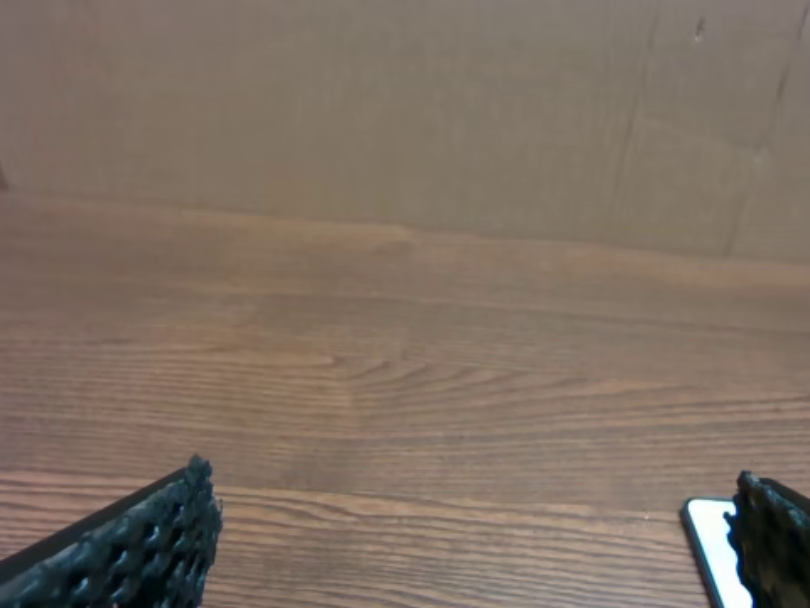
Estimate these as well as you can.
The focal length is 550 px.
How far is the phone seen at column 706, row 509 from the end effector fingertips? The gap is 10 inches.
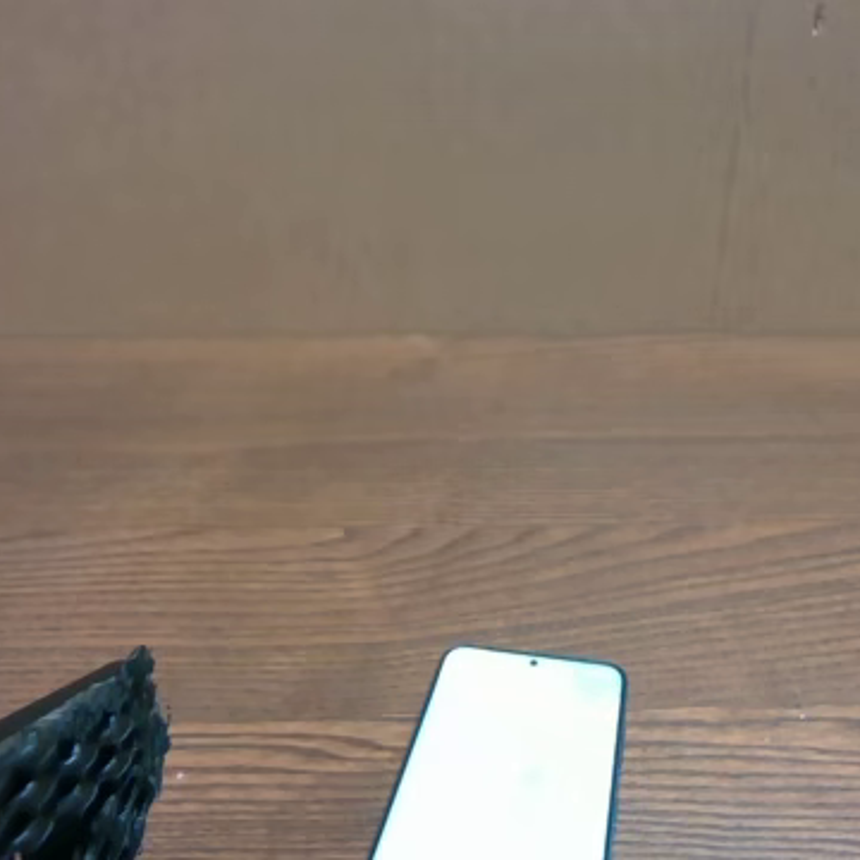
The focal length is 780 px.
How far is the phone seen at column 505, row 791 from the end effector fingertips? The gap is 7 inches.
